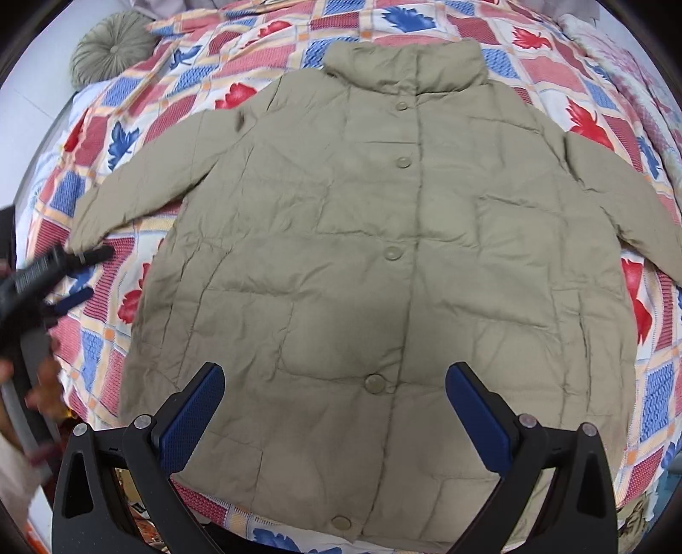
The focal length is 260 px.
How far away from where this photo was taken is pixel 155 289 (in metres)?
0.243

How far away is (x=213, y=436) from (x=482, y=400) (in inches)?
8.46

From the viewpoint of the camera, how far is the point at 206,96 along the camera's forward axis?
1.082 feet

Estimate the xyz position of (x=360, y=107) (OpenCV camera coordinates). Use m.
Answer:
(0.032, -0.227, 0.264)

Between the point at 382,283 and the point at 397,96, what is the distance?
24.9 cm

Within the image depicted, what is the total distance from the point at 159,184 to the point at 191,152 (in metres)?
0.060

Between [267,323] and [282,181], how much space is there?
143 millimetres

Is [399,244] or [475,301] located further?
[399,244]

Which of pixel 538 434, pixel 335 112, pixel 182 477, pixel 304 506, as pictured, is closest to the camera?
pixel 538 434

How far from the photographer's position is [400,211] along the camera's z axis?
0.216 metres

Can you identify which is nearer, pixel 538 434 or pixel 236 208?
pixel 538 434

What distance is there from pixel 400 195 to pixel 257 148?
0.573 feet

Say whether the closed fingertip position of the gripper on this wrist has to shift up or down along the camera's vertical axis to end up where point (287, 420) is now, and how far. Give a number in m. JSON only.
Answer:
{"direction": "down", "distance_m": 0.062}

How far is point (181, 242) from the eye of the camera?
24.9cm

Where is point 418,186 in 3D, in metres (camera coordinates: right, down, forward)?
(0.078, -0.098, 0.222)

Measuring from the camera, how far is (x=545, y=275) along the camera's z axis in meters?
0.177

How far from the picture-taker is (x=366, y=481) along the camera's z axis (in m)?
0.154

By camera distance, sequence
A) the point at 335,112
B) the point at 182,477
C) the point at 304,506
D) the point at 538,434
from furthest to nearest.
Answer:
the point at 335,112 > the point at 182,477 > the point at 304,506 > the point at 538,434

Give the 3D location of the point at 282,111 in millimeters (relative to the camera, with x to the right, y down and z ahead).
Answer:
(-66, -231, 273)

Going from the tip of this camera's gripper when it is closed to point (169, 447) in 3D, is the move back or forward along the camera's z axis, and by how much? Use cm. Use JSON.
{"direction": "back", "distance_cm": 7.2}

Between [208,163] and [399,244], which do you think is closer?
[399,244]

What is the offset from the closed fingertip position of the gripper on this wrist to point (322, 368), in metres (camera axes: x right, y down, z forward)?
(-0.010, 0.021, 0.059)

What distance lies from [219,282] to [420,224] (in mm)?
188

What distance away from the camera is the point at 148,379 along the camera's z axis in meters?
0.220

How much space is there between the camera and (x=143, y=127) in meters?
0.355

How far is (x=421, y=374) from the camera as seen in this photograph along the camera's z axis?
179mm

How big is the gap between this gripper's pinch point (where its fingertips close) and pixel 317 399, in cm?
7.0
